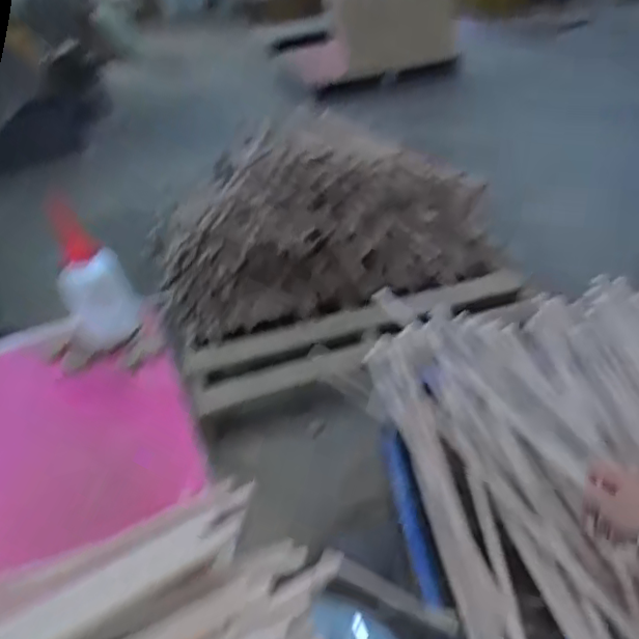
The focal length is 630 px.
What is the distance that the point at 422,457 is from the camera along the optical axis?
2.768 feet

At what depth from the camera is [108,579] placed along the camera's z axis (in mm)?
458

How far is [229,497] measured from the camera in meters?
0.498

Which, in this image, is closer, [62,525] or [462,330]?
[62,525]

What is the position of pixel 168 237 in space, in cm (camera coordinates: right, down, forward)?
(-43.1, -23.5, 180.7)

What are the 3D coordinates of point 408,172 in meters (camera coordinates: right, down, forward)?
(0.219, -0.362, 1.560)

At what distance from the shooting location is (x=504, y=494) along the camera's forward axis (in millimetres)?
764

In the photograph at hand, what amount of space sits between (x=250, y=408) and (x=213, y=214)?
542 mm

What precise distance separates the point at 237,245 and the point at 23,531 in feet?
3.841

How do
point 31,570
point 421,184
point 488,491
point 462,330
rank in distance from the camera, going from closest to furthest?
point 31,570 → point 488,491 → point 462,330 → point 421,184

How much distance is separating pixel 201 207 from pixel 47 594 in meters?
1.428

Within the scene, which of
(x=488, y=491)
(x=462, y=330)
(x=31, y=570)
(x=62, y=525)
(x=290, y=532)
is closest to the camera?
(x=31, y=570)

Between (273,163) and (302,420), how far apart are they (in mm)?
705

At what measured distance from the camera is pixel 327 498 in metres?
1.358

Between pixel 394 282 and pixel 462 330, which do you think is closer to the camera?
pixel 462 330

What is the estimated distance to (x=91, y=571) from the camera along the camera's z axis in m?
0.466

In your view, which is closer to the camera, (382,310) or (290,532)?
(290,532)

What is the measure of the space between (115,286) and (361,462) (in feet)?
2.613

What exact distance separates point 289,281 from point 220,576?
122.5cm

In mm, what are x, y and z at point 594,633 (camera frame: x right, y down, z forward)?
(272, 310, 625)

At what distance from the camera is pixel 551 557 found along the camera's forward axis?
2.263ft

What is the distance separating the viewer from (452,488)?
0.792 m

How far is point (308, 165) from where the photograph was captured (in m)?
1.577
